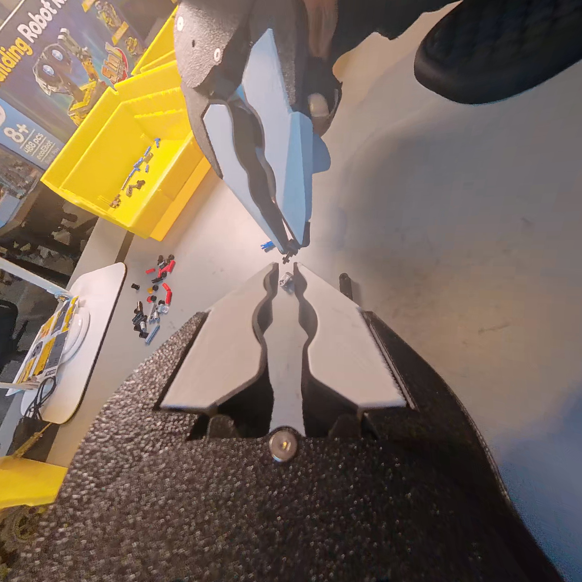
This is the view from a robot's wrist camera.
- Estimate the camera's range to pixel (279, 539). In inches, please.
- That's 1.6 inches.
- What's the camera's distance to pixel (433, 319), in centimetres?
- It's roughly 15.8 centimetres from the lens.
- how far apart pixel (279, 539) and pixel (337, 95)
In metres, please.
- About 0.195 metres.
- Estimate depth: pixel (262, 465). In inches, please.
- It's 1.9 inches away.
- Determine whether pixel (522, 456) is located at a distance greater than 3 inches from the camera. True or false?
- true
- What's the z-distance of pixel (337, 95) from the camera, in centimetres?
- It's about 14.8 centimetres away.
